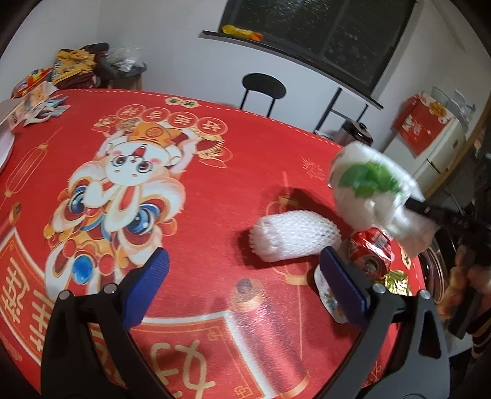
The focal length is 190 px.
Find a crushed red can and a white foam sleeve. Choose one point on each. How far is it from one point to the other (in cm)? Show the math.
Crushed red can: at (370, 251), depth: about 22.9 cm
White foam sleeve: at (292, 234), depth: about 21.5 cm
Offset across the image: about 13.7 cm
Depth offset = 22.9 - 21.5 = 1.4 cm
Straight-line distance = sqrt(offset across the image^2 + depth offset^2) = sqrt(13.7^2 + 1.4^2) = 13.8 cm
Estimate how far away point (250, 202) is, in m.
0.304
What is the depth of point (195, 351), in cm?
14.5
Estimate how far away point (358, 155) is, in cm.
22.6
